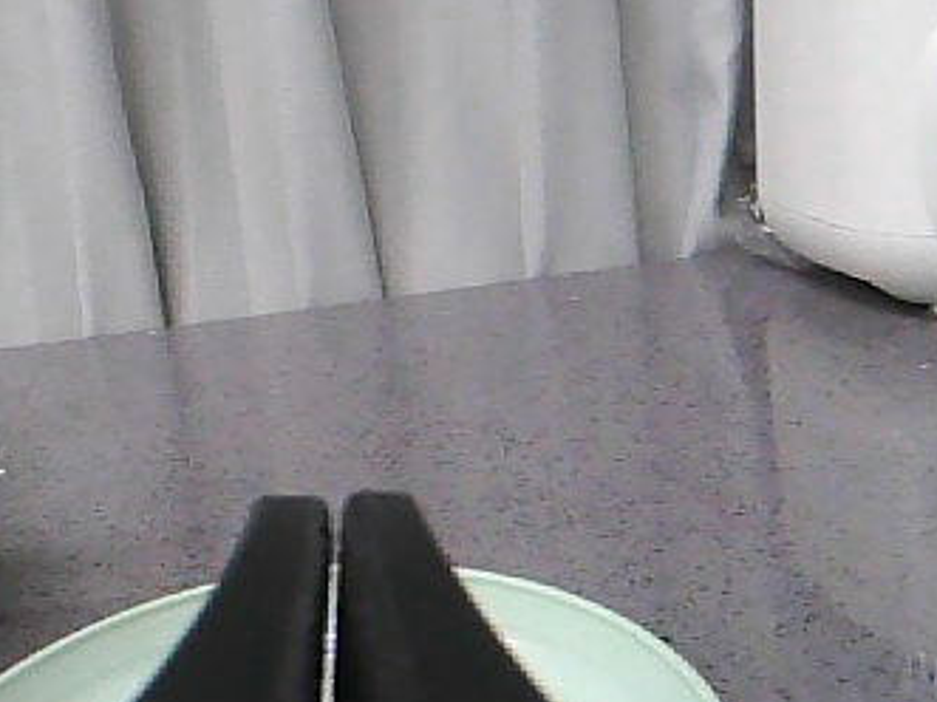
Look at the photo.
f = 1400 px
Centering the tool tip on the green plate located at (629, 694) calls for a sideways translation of 0.077 m right.
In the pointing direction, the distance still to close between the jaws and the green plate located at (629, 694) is 0.182 m.
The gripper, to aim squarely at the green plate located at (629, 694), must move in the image down.
